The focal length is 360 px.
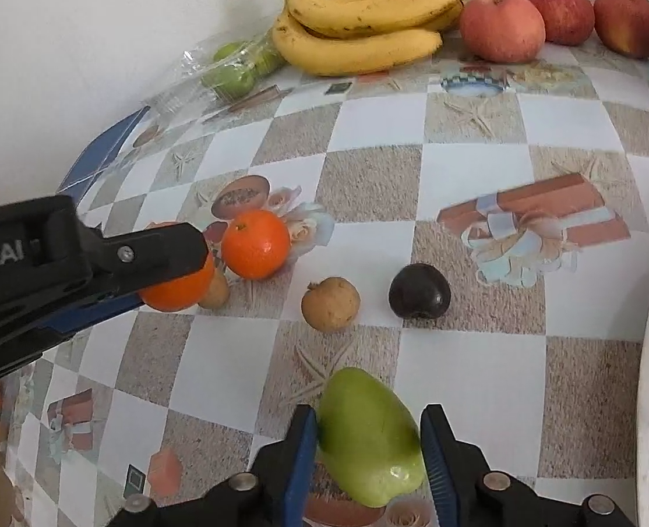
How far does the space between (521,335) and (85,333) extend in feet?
1.088

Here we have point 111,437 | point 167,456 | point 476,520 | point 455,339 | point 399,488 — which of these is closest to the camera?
point 476,520

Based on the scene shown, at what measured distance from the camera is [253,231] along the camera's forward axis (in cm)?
18.7

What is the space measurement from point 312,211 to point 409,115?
0.325 feet

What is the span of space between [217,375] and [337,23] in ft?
0.961

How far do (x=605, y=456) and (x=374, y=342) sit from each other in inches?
4.60

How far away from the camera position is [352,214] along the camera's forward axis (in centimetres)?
20.7

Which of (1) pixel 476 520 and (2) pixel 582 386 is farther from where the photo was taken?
(2) pixel 582 386

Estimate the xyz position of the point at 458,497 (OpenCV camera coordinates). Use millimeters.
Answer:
(29, 50, 61)

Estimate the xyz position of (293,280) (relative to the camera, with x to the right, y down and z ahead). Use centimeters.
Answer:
(-1.7, 0.9, 19.8)

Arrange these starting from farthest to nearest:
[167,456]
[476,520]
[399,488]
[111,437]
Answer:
[111,437] → [167,456] → [399,488] → [476,520]

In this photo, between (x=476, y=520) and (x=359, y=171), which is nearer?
(x=476, y=520)

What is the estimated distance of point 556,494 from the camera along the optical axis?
0.095 m

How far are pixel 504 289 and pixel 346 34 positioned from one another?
0.857 ft

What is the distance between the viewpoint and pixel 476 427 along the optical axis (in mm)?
124

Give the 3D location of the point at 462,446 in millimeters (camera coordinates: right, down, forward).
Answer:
(36, 47, 79)

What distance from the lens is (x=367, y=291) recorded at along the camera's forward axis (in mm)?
176

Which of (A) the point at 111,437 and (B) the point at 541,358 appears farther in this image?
(A) the point at 111,437

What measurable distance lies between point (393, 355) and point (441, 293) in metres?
0.036

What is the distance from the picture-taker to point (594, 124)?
0.575 ft

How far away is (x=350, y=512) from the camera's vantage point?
4.85 inches

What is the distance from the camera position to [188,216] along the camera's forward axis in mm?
276

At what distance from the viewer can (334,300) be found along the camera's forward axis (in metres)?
0.157
